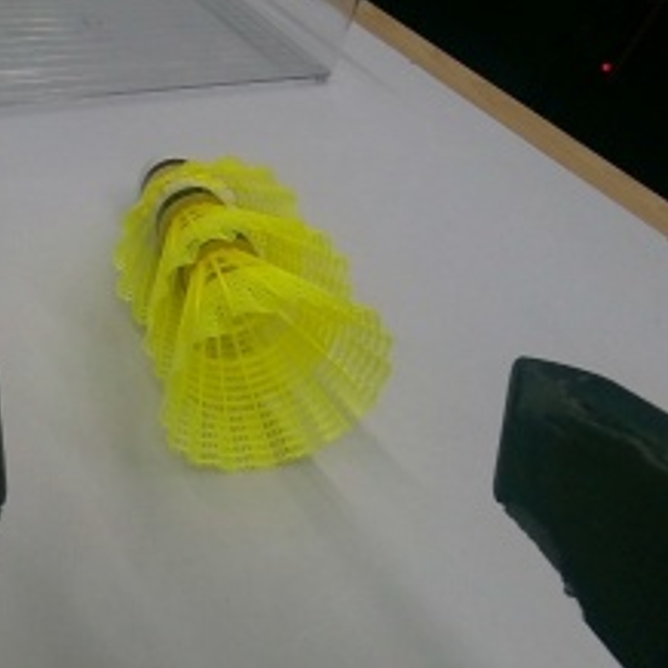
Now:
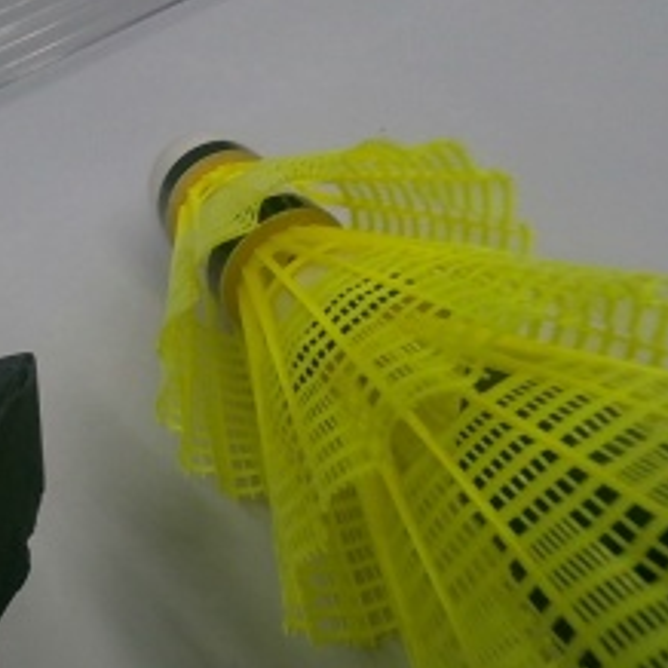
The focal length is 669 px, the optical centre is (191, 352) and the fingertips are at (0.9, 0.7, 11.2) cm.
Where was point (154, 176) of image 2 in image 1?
[144, 170]
